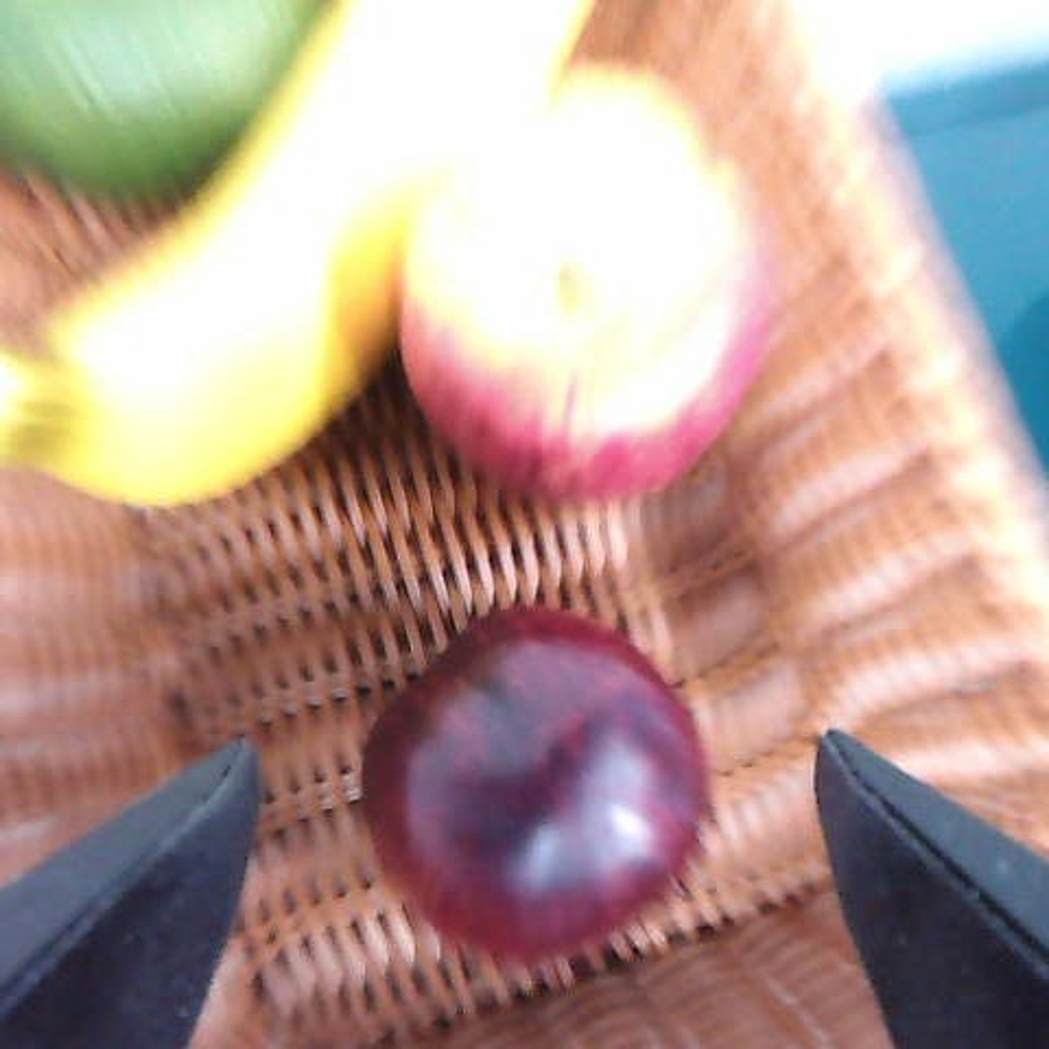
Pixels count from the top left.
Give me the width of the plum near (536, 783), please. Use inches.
2.2 inches, roughly.

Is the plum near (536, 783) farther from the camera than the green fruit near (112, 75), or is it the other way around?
It would be the green fruit.

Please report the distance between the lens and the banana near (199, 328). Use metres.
0.174 metres or so.

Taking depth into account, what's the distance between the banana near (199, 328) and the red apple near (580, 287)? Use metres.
Close to 0.067 metres.

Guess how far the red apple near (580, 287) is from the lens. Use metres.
0.170 metres or so.

